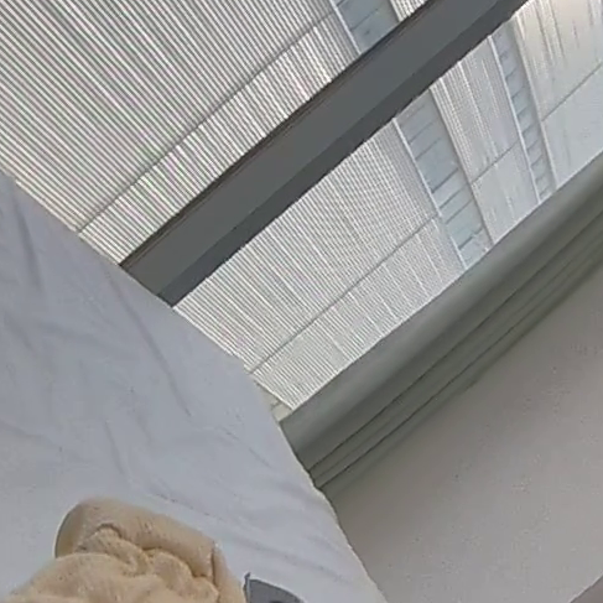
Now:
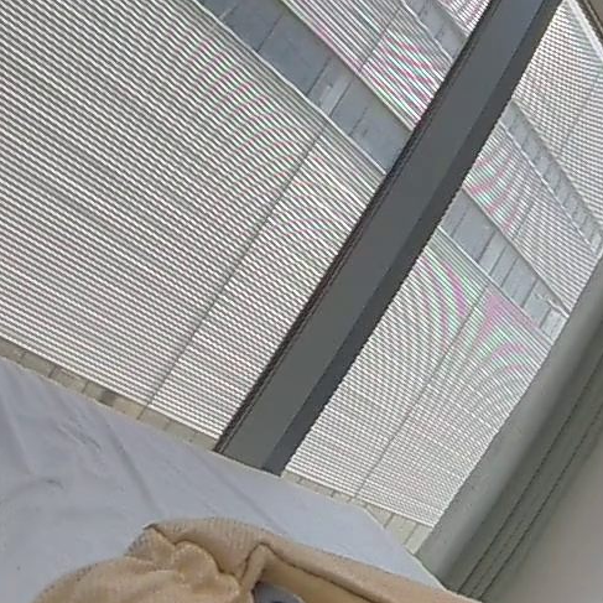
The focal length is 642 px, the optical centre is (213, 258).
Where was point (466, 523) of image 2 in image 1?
[328, 411]
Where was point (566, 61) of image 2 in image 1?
[578, 15]
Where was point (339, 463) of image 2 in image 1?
[240, 334]
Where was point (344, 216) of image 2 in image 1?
[310, 90]
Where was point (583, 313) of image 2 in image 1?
[503, 252]
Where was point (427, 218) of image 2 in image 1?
[384, 108]
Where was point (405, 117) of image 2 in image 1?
[402, 13]
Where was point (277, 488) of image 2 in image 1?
[166, 319]
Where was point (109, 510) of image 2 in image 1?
out of view
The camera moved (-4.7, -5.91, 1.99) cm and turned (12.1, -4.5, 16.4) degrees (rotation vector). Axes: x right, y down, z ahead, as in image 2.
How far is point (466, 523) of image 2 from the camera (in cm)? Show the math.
Same point in image 1: (328, 411)
Lens distortion: too large to triangulate
Depth ≈ 172.3 cm
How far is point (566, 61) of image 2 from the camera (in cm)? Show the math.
Same point in image 1: (578, 15)
Lens distortion: too large to triangulate
Depth ≈ 168.9 cm
